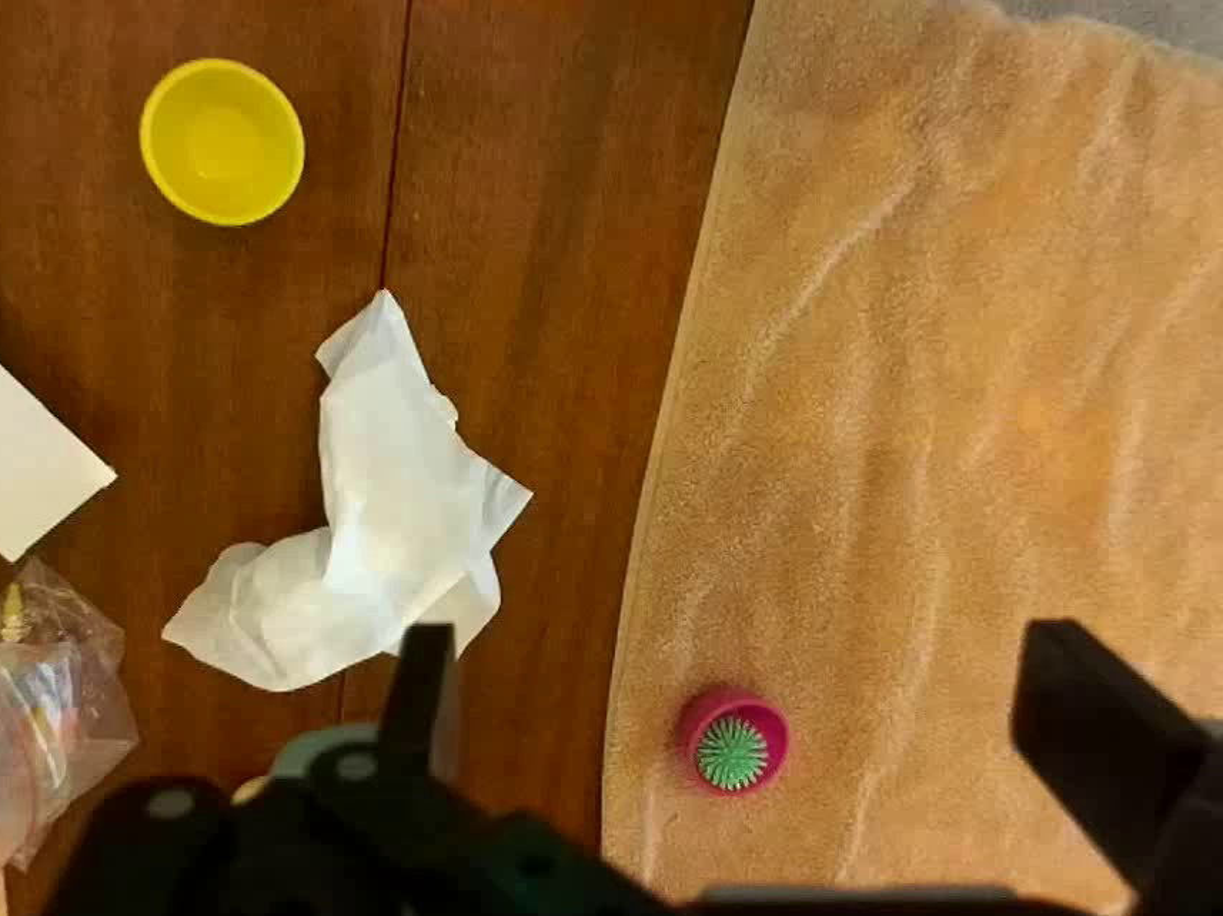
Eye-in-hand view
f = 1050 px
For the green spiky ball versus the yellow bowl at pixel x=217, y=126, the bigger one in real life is the yellow bowl.
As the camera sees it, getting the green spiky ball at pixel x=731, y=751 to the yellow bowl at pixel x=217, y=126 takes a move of 0.232m left, 0.283m up and 0.137m back.
